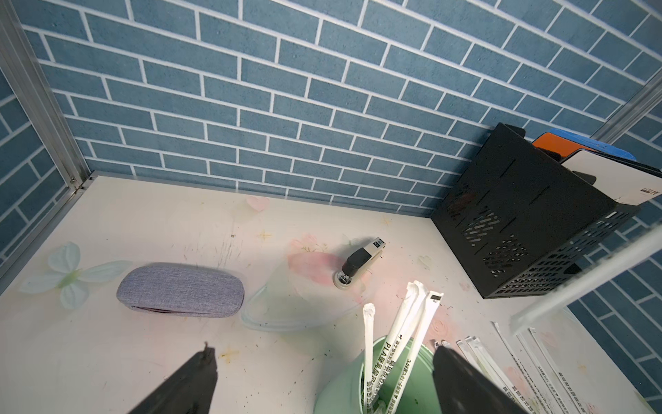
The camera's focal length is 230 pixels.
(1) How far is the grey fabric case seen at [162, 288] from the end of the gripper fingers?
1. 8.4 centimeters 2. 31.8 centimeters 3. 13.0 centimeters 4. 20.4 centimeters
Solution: 2.
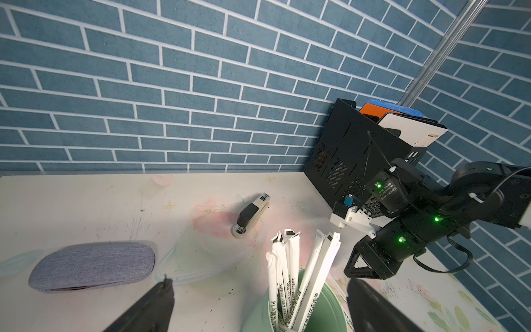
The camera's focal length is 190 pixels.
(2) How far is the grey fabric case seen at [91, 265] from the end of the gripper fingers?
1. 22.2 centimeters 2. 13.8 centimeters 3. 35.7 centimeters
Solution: 3.
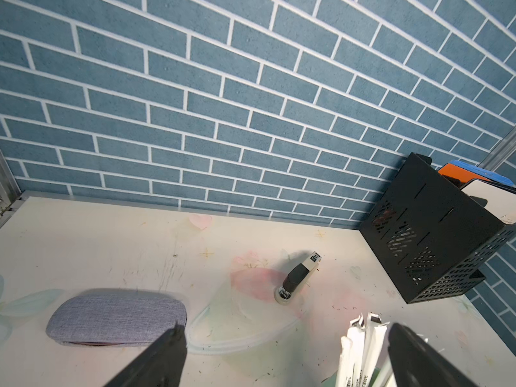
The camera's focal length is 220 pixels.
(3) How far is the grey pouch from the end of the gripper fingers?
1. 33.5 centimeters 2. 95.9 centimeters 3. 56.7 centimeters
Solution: 1.
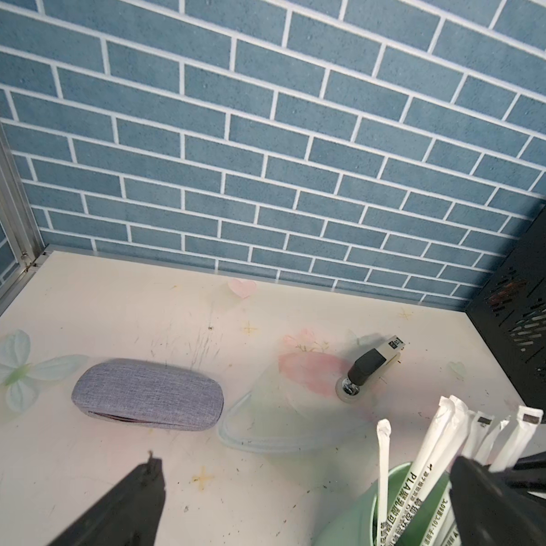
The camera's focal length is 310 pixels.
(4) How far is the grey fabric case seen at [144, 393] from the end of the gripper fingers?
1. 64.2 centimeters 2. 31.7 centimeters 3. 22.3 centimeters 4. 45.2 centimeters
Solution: 2.
